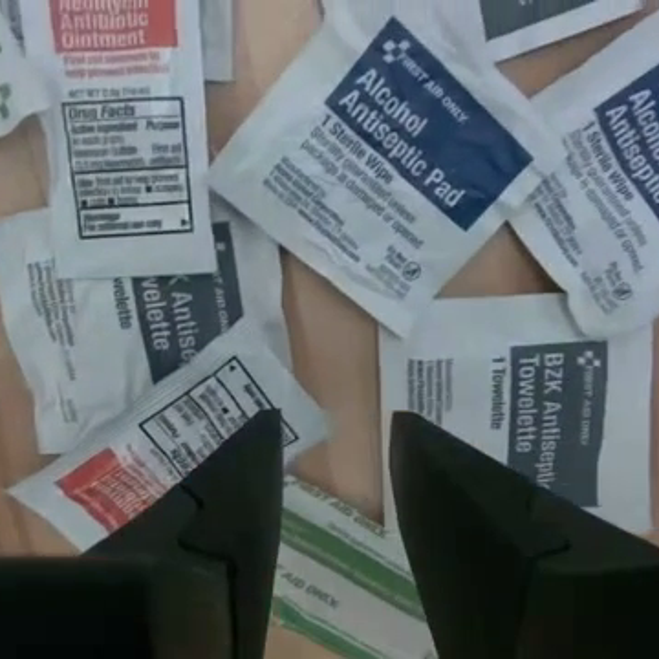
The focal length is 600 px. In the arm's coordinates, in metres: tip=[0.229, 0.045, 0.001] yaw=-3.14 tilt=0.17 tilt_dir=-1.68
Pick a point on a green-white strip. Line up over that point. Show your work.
Green-white strip: at (332, 553)
Going straight down, the gripper lands at: (329, 410)
Offset right in the image: about 0.001 m
Offset up in the image: about -0.033 m
Image right, in the arm's axes = (cos(yaw), sin(yaw)) = (cos(-3.14), sin(-3.14)) = (-1.000, -0.002)
Image up, in the arm's axes = (-sin(yaw), cos(yaw)) = (0.002, -1.000)
Move = offset right * image right + offset up * image up = 0.001 * (-1.000, -0.002) + (-0.033) * (0.002, -1.000) = (-0.001, 0.033) m
Goal = tip + move = (0.229, 0.045) + (-0.001, 0.033) = (0.228, 0.078) m
Length of the move = sqrt((-0.001)^2 + 0.033^2) = 0.033 m
Lined up before the move (within 0.02 m)? 0.033 >= 0.02, so no
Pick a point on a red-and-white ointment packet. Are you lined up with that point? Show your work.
Red-and-white ointment packet: at (174, 445)
Going straight down, the gripper lands at: (329, 410)
Offset right in the image: about -0.032 m
Offset up in the image: about -0.008 m
Image right, in the arm's axes = (cos(yaw), sin(yaw)) = (cos(-3.14), sin(-3.14)) = (-1.000, -0.002)
Image up, in the arm's axes = (-sin(yaw), cos(yaw)) = (0.002, -1.000)
Move = offset right * image right + offset up * image up = -0.032 * (-1.000, -0.002) + (-0.008) * (0.002, -1.000) = (0.032, 0.008) m
Goal = tip + move = (0.229, 0.045) + (0.032, 0.008) = (0.261, 0.053) m
Length of the move = sqrt(0.032^2 + 0.008^2) = 0.033 m
Lined up (within 0.02 m)? 0.033 >= 0.02, so no
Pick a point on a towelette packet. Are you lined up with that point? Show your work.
Towelette packet: at (511, 396)
Going straight down, the gripper lands at: (329, 410)
Offset right in the image: about 0.037 m
Offset up in the image: about 0.003 m
Image right, in the arm's axes = (cos(yaw), sin(yaw)) = (cos(-3.14), sin(-3.14)) = (-1.000, -0.002)
Image up, in the arm's axes = (-sin(yaw), cos(yaw)) = (0.002, -1.000)
Move = offset right * image right + offset up * image up = 0.037 * (-1.000, -0.002) + 0.003 * (0.002, -1.000) = (-0.037, -0.003) m
Goal = tip + move = (0.229, 0.045) + (-0.037, -0.003) = (0.192, 0.042) m
Length of the move = sqrt((-0.037)^2 + (-0.003)^2) = 0.037 m
Lined up (within 0.02 m)? 0.037 >= 0.02, so no
